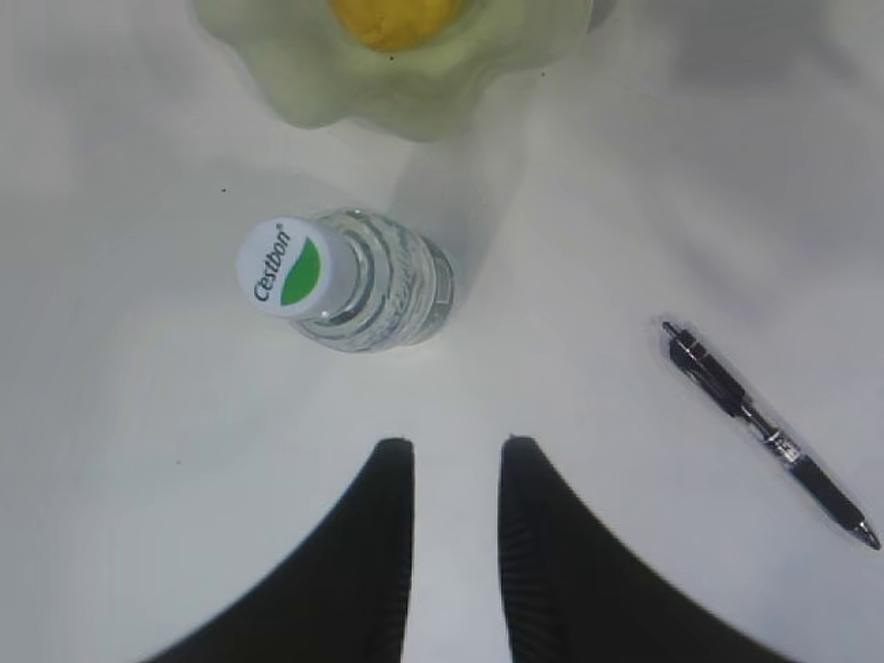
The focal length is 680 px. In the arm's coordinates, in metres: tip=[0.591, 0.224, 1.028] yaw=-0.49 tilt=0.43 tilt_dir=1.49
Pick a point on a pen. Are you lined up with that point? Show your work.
Pen: pixel (688, 355)
Going straight down, the gripper lands at: (531, 382)
Error right in the picture ~ 0.079 m
Error up in the picture ~ 0.016 m
Picture right, in the arm's axes = (cos(yaw), sin(yaw)) = (cos(-0.49), sin(-0.49)) = (0.882, -0.471)
Picture up, in the arm's axes = (-sin(yaw), cos(yaw)) = (0.471, 0.882)
Move = error right * picture right + error up * picture up = 0.079 * (0.882, -0.471) + 0.016 * (0.471, 0.882) = (0.077, -0.023) m
New position = tip + move = (0.591, 0.224) + (0.077, -0.023) = (0.668, 0.201) m
Distance to move = sqrt(0.077**2 + (-0.023)**2) = 0.080 m
Lined up (within 0.02 m)? 0.080 >= 0.02, so no
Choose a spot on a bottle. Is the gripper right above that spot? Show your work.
Bottle: pixel (357, 282)
Going straight down, the gripper lands at: (531, 382)
Error right in the picture ~ -0.049 m
Error up in the picture ~ 0.042 m
Picture right, in the arm's axes = (cos(yaw), sin(yaw)) = (cos(-0.49), sin(-0.49)) = (0.882, -0.471)
Picture up, in the arm's axes = (-sin(yaw), cos(yaw)) = (0.471, 0.882)
Move = error right * picture right + error up * picture up = -0.049 * (0.882, -0.471) + 0.042 * (0.471, 0.882) = (-0.023, 0.060) m
New position = tip + move = (0.591, 0.224) + (-0.023, 0.060) = (0.568, 0.284) m
Distance to move = sqrt((-0.023)**2 + 0.060**2) = 0.064 m
Lined up (within 0.02 m)? 0.064 >= 0.02, so no
